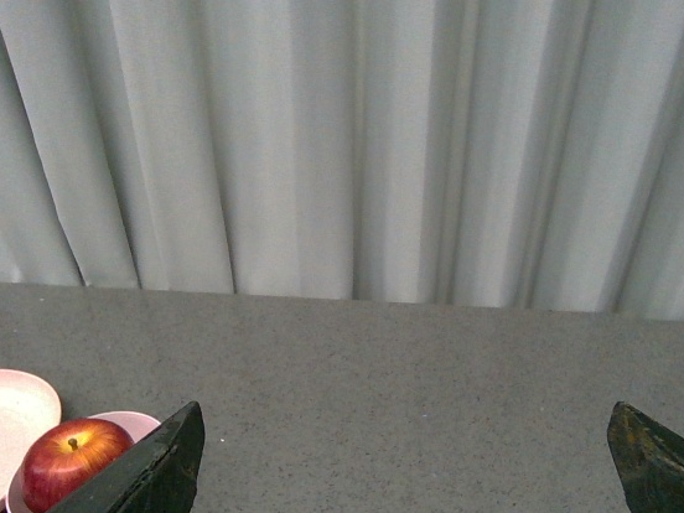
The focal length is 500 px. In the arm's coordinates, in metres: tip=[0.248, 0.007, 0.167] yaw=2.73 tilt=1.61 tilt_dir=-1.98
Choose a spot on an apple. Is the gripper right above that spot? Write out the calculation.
Apple: at (72, 460)
Spot straight below the gripper: below the image
Offset right in the image ≈ -0.218 m
Offset up in the image ≈ 0.183 m
Image right, in the arm's axes = (cos(yaw), sin(yaw)) = (cos(2.73), sin(2.73)) = (-0.916, 0.400)
Image up, in the arm's axes = (-sin(yaw), cos(yaw)) = (-0.400, -0.916)
Move = offset right · image right + offset up · image up = -0.218 · (-0.916, 0.400) + 0.183 · (-0.400, -0.916) = (0.126, -0.255) m
Target = tip + move = (0.248, 0.007) + (0.126, -0.255) = (0.374, -0.248) m
Distance to move = √(0.126² + (-0.255)²) = 0.284 m
Lined up (within 0.02 m)? 0.284 ≥ 0.02, so no
